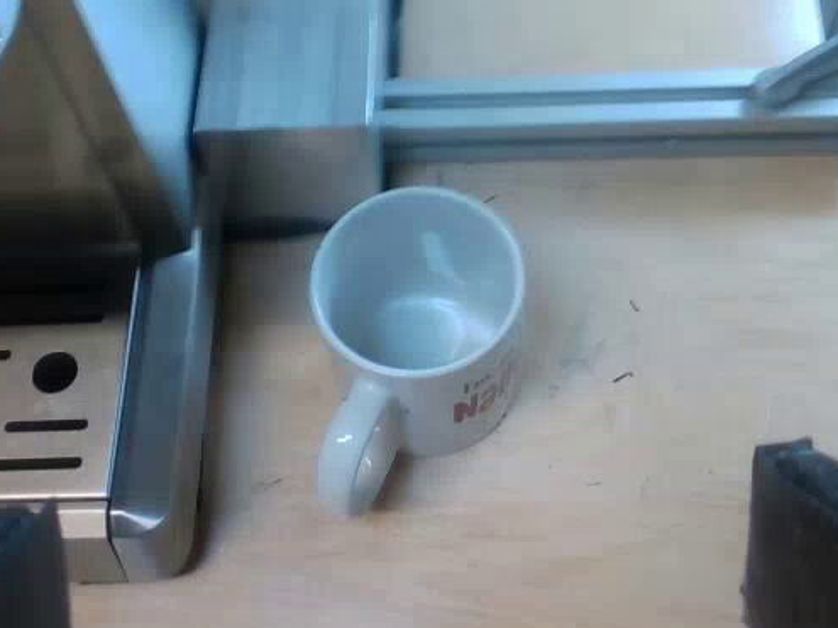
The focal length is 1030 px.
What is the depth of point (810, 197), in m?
0.496
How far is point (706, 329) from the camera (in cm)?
47.0
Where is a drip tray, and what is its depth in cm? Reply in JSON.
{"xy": [156, 400], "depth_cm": 42.0}
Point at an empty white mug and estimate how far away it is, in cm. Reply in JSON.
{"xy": [419, 307], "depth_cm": 46.2}
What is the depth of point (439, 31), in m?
0.565
